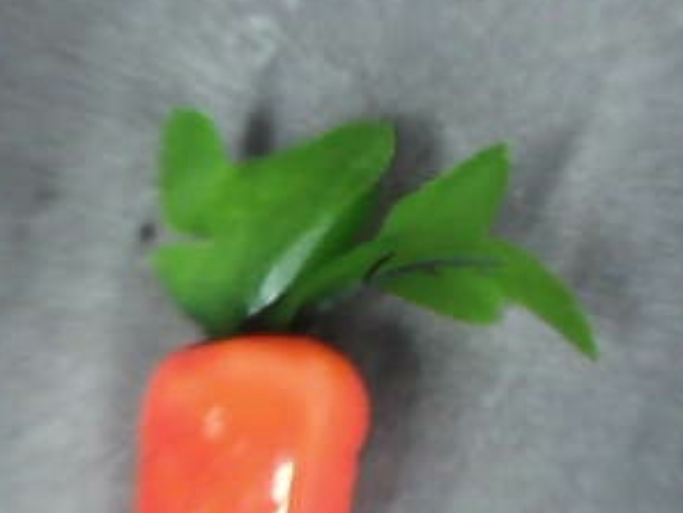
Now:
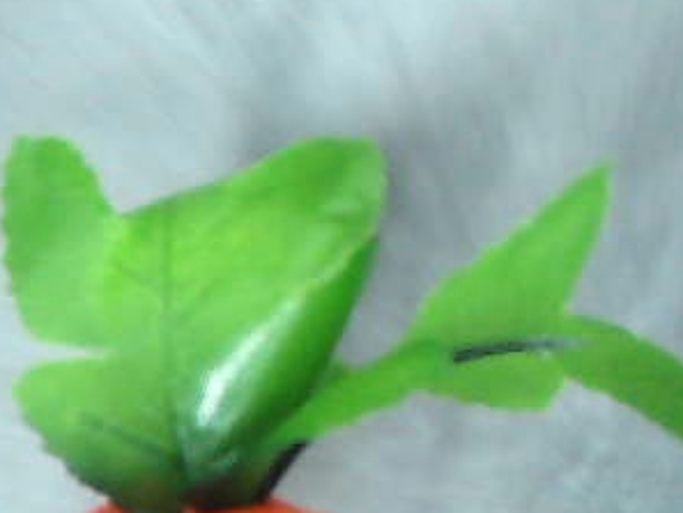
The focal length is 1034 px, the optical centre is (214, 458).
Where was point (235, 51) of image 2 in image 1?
[246, 80]
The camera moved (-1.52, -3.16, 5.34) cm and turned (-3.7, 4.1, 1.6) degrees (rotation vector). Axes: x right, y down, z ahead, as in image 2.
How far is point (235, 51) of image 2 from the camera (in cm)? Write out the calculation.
Same point in image 1: (246, 80)
Lens distortion: small
Corrected for the turn = (246, 80) rotated by (3.7, -4.1, -1.6) degrees = (160, 2)
Disparity in x = 160 − 235 = -75 px
Pixels from centre = 160 − 214 = -54 px
Depth = (focal length × move right − pixels from centre × move ahead) / disparity = (1034 × (-1.52) − (-54) × 5.34) / (-75) = (-1571.68 − (-288.36)) / (-75) = -1283.32 / (-75) = 17.1 cm
